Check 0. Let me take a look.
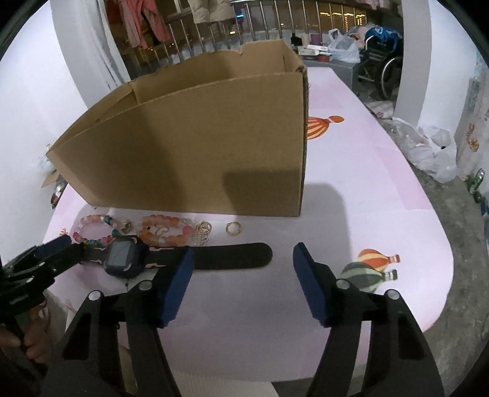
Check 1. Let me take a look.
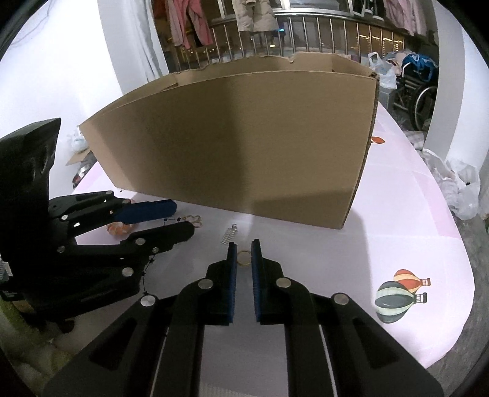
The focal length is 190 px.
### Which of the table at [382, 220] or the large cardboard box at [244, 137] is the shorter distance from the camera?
The large cardboard box.

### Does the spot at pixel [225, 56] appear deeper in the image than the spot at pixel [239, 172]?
Yes.

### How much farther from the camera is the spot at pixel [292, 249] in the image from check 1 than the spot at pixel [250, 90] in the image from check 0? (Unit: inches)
2.5 in.

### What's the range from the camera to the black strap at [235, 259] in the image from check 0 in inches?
About 5.5 in.

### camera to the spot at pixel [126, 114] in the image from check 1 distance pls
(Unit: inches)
About 4.5 in.

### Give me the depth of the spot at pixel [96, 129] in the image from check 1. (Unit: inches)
About 5.8 in.

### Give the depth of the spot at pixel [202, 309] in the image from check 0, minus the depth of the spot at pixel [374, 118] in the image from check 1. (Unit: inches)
2.2 in.

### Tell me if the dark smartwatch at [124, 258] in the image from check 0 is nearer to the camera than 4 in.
No.

